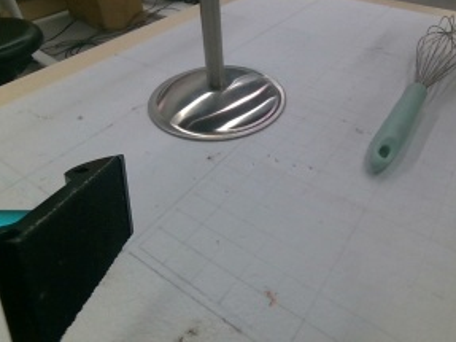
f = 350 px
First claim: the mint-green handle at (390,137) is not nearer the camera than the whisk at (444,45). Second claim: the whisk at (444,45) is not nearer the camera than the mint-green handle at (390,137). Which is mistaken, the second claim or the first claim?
the first claim
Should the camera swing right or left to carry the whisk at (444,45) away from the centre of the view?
left
